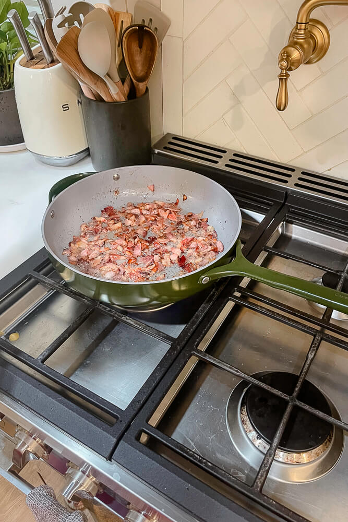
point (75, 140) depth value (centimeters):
109.0
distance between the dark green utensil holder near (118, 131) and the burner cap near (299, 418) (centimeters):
52.9
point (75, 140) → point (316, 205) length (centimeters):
41.8
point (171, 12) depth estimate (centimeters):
100.4
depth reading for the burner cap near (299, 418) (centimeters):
77.3
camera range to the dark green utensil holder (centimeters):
102.8
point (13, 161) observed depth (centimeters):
115.2
